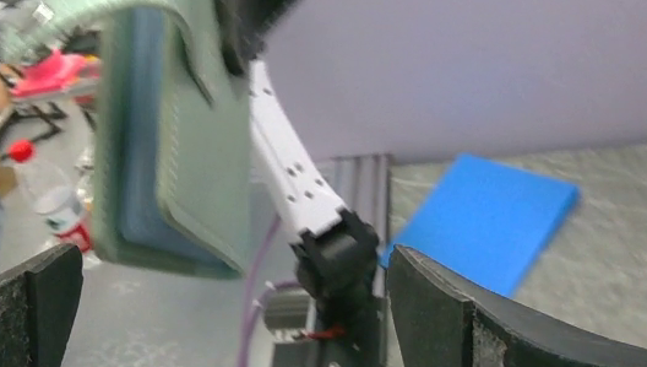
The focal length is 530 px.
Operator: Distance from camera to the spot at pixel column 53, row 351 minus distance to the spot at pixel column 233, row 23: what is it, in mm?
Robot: Close to -62 mm.
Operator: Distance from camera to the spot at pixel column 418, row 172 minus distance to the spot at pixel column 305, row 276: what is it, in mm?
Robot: Close to 269 mm.
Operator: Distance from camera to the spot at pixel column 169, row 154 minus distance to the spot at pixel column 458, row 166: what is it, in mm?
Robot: Close to -660 mm.
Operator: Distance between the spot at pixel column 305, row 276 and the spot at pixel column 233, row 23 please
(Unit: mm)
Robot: Just about 415 mm.
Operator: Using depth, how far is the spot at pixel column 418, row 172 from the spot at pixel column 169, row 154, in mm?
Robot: Around 728 mm, point to point.
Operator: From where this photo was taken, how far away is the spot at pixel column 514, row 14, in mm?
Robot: Looks like 703 mm.
